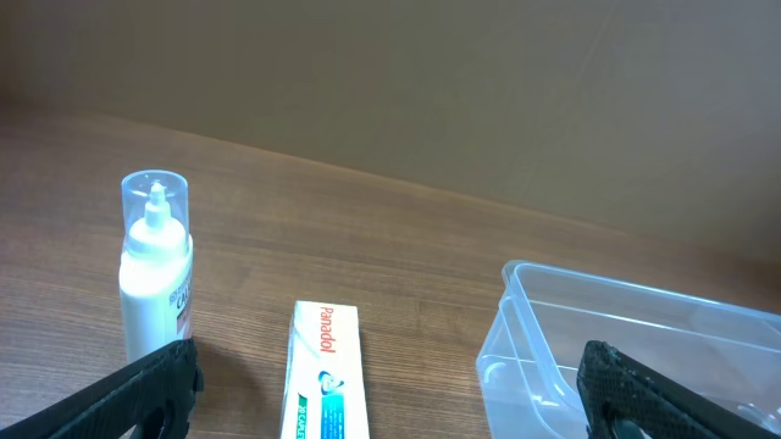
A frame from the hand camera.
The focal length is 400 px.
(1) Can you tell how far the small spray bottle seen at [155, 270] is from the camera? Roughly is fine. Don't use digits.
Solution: eight inches
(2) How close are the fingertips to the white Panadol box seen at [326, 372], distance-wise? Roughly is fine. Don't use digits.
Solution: seven inches
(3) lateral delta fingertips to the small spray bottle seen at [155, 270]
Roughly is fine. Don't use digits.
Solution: left: five inches
